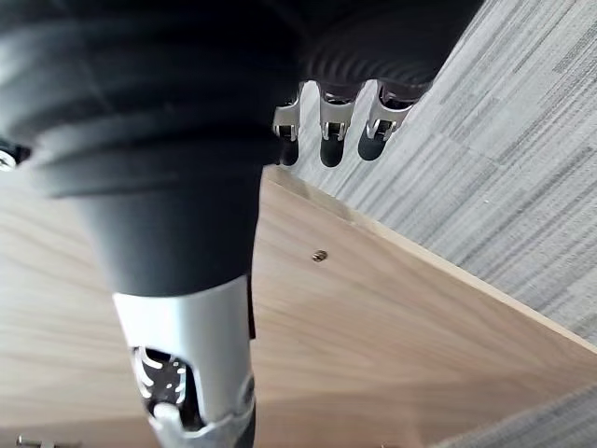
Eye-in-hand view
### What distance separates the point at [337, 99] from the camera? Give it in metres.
0.129

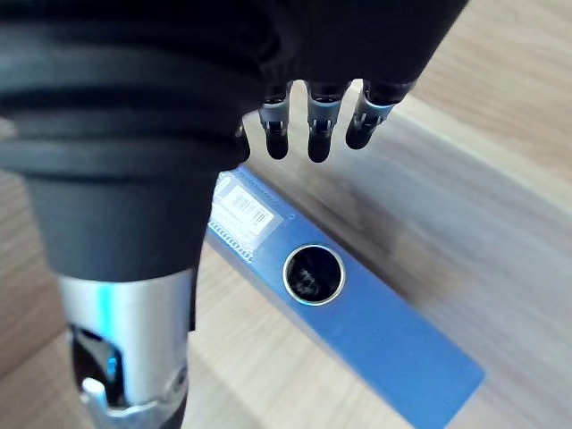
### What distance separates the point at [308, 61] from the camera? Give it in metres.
0.067

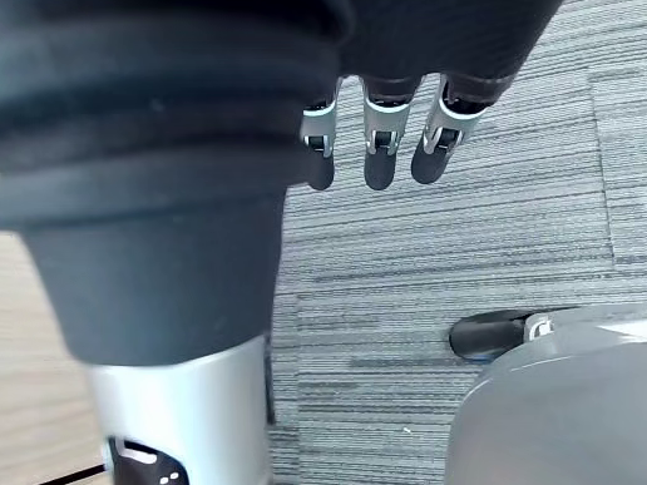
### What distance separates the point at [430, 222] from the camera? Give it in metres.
0.611

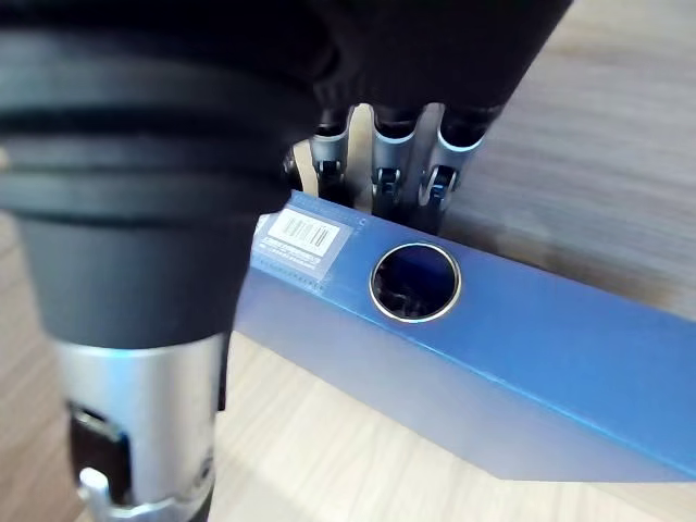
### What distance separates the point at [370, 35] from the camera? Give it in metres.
0.055

